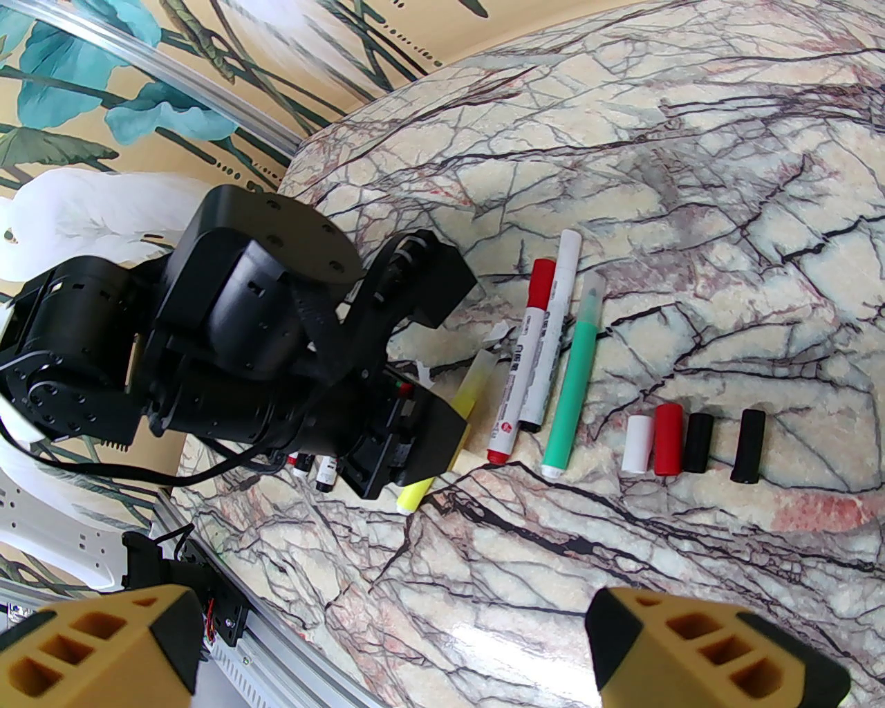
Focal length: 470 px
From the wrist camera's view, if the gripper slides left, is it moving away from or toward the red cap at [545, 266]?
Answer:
away from
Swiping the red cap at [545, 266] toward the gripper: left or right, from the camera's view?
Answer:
left
